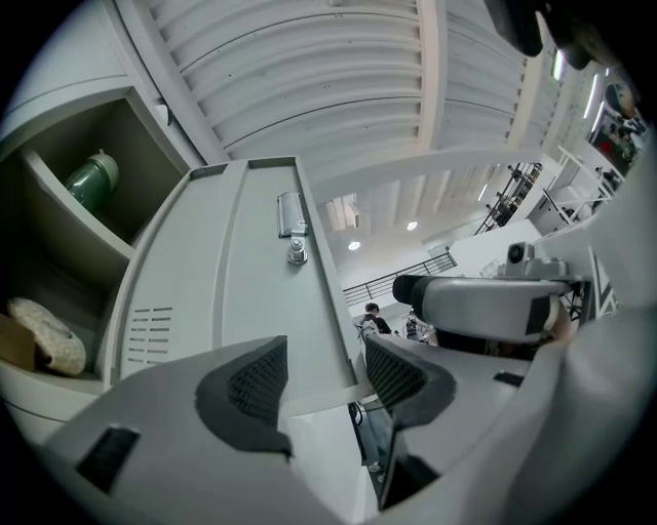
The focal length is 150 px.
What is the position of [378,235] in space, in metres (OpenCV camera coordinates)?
(1.957, -1.024, 5.897)

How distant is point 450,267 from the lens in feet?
17.798

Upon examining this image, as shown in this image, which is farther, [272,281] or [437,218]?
[437,218]

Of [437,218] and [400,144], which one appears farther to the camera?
[437,218]

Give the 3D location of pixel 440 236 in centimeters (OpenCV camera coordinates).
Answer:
(462.1, -102.8, 553.2)

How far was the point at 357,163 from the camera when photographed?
1.212 m

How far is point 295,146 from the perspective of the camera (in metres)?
1.115

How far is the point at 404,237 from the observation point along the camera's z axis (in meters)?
5.854

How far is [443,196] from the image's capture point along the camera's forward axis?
484.1 centimetres

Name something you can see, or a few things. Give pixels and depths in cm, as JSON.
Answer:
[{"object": "door", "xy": [230, 276], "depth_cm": 13.6}]

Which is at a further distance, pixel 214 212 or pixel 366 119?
pixel 366 119

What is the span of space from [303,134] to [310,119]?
5.43 inches

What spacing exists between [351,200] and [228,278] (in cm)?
494.7

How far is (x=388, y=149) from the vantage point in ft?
4.129

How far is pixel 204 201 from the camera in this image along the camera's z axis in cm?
17.0

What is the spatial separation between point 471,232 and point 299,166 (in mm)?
7879

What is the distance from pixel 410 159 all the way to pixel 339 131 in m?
0.681

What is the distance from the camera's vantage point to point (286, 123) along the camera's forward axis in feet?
3.087
